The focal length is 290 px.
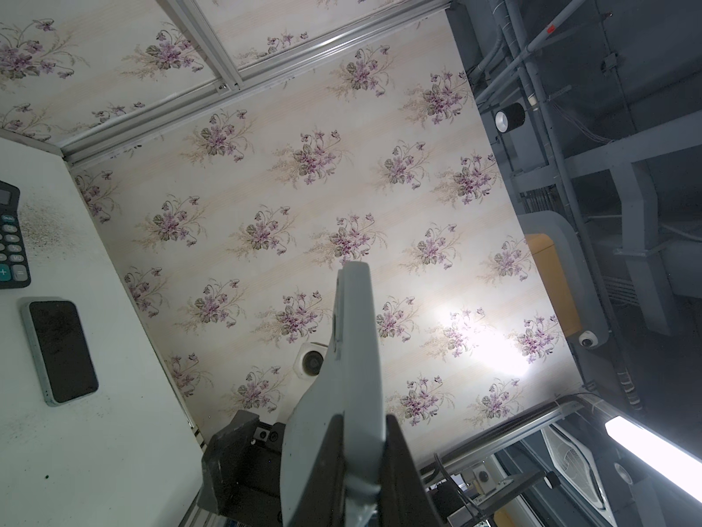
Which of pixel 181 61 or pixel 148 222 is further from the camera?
pixel 148 222

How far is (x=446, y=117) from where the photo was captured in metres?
0.758

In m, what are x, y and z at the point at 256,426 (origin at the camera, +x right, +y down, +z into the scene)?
(-0.082, 0.134, 0.266)

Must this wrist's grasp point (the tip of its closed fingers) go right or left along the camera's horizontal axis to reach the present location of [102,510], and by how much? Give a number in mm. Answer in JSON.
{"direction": "left", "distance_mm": 360}

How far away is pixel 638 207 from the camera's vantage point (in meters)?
1.804

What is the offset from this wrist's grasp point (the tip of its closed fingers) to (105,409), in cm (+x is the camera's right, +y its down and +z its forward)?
(-40.8, 17.5, 41.5)

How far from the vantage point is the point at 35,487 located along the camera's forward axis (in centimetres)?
38.5

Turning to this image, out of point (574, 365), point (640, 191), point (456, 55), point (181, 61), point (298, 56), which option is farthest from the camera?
point (640, 191)

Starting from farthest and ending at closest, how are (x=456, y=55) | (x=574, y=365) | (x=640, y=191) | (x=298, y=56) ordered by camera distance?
(x=640, y=191)
(x=574, y=365)
(x=456, y=55)
(x=298, y=56)

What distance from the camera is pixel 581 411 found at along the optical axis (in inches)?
30.81

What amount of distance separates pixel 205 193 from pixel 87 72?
0.905 ft

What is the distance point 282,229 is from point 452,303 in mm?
485

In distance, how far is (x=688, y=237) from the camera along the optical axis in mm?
1700

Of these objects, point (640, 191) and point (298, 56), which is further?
point (640, 191)

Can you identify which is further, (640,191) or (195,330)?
(640,191)

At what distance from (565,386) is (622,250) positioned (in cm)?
175.3

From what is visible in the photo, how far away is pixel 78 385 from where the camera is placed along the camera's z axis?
0.472 m

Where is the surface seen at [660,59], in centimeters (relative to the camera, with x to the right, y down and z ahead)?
(208.6, -128.3, 188.2)

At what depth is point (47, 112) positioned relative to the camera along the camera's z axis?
1.905ft

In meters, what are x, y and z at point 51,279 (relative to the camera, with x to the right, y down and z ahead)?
(-0.492, 0.025, 0.511)

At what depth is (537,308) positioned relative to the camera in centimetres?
80.3

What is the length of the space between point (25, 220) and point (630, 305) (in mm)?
3172

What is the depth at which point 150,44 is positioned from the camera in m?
0.543

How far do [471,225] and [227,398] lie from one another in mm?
765

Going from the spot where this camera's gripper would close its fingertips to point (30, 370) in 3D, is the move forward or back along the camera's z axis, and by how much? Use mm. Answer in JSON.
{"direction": "forward", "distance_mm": 336}

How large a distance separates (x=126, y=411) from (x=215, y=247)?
35.5 centimetres

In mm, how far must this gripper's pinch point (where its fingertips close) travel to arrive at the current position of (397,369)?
747
